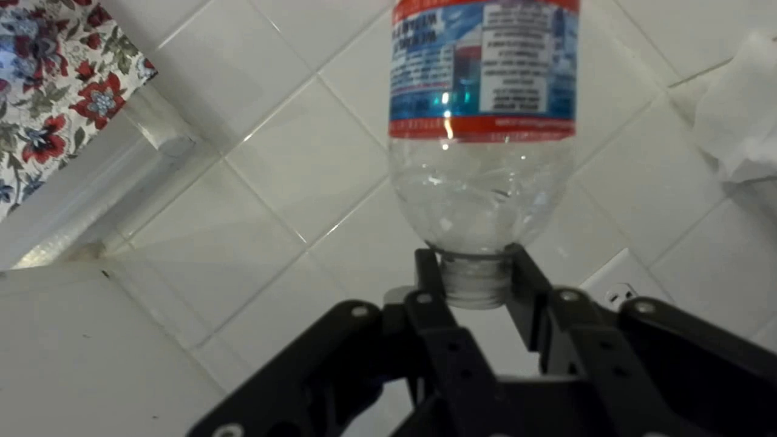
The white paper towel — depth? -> 13.0 in.
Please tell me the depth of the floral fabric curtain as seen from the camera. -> 13.5 in.
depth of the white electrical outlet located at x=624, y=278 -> 15.3 in.
